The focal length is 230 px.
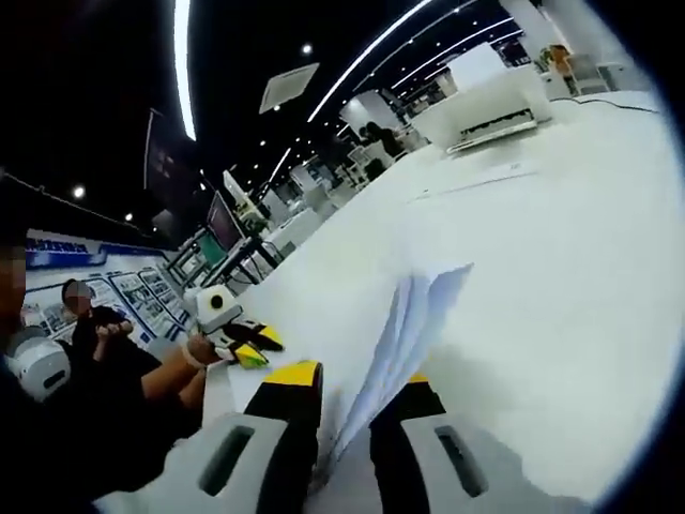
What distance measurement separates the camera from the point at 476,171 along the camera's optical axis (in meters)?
0.34

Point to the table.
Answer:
(557,214)

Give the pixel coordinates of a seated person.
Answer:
(91, 321)

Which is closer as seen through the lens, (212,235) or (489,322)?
(489,322)

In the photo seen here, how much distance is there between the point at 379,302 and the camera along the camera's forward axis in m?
0.24

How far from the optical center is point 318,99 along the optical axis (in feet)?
13.48

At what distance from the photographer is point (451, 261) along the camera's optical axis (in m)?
0.21

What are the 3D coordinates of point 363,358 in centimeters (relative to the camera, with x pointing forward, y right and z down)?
(18.7, 1.8, 8.8)

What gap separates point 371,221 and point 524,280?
0.39m

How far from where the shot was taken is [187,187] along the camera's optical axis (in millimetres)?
800

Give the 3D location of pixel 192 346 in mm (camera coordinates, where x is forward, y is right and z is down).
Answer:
(333, -285, 164)

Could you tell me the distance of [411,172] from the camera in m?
0.65

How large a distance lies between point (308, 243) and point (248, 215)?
301.6 cm

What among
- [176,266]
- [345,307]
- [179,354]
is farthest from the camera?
[176,266]

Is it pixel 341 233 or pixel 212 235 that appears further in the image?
pixel 212 235

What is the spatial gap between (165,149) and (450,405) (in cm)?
111.0

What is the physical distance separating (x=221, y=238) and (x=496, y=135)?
3.887 feet

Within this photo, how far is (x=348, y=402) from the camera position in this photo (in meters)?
0.15

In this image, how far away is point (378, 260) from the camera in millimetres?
326
